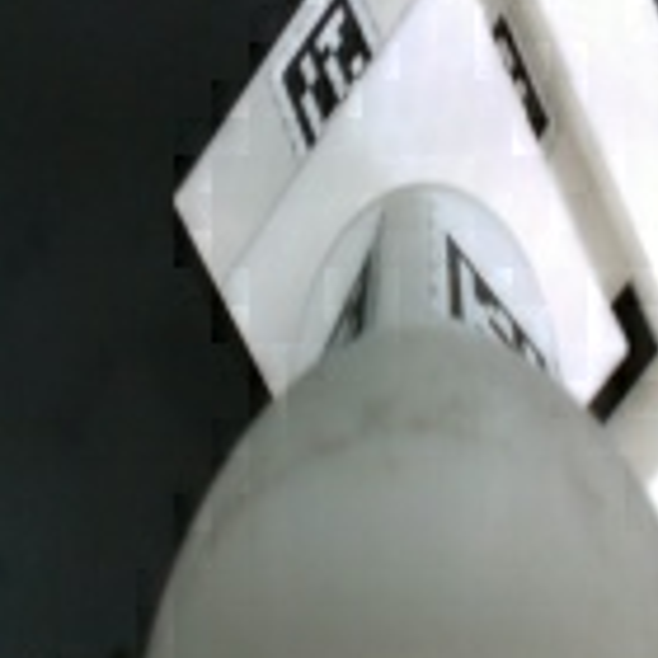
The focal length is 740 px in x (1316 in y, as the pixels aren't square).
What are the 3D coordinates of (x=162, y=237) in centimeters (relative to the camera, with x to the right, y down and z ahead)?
(-4.5, -1.4, 20.4)

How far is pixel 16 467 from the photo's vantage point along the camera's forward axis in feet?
0.701

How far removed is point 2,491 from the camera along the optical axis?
0.215 meters

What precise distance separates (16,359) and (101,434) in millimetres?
25

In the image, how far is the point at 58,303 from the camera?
20.7 cm

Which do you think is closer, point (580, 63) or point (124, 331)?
point (580, 63)

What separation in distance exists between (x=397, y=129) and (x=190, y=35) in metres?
0.079

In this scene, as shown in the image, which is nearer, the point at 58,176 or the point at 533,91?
the point at 533,91

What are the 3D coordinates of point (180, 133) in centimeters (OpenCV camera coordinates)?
(-3.9, -2.9, 20.0)

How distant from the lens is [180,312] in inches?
8.11

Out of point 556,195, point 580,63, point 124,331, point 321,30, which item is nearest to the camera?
point 556,195

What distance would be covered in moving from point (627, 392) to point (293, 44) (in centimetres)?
9.8

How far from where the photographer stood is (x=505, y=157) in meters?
0.137

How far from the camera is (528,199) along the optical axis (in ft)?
0.450

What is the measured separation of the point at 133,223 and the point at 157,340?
0.019m

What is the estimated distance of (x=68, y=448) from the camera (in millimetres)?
212

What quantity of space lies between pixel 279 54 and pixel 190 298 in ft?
0.151

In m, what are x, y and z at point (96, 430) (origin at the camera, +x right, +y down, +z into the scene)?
(-0.065, 0.016, 0.211)

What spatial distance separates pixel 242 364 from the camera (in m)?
0.207

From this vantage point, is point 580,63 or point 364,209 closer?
point 364,209

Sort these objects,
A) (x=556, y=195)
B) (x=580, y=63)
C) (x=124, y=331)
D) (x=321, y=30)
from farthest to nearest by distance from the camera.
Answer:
(x=124, y=331)
(x=321, y=30)
(x=580, y=63)
(x=556, y=195)

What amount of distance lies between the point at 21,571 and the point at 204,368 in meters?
0.063

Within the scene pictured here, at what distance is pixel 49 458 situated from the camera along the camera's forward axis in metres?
0.213
